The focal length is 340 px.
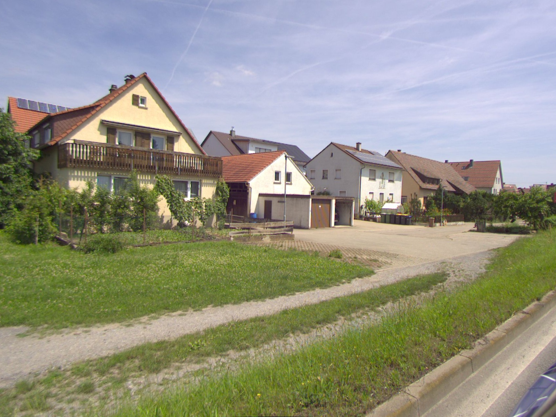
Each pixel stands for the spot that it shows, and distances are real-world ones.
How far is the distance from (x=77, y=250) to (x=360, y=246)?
11.2 meters

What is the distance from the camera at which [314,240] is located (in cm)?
1735

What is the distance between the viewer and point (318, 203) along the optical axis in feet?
88.7

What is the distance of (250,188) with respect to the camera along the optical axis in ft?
97.7

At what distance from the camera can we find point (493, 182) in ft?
246

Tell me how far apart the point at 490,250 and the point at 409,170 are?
3999cm

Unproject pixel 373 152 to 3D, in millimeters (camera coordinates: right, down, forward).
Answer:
(13485, -7707, 48952)

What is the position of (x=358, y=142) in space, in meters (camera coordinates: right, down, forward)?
(10.89, -8.64, 46.85)

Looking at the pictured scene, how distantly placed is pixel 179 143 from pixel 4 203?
10144 millimetres

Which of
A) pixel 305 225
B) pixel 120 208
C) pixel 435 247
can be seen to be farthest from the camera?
pixel 305 225

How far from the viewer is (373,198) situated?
4371 cm

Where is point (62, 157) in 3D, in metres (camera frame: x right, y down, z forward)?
(-10.87, -2.49, 17.29)

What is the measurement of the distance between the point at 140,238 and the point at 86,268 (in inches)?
277

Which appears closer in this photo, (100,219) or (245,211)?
(100,219)

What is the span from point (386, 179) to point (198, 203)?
31359 mm

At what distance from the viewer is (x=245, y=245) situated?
13.1 m

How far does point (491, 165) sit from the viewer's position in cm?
7829

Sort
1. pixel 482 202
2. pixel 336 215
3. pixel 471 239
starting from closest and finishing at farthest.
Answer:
1. pixel 471 239
2. pixel 336 215
3. pixel 482 202

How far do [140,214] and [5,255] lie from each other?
306 inches

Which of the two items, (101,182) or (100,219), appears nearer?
(100,219)

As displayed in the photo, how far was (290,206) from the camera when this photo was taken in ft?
90.8

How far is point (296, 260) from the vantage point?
10.1 m
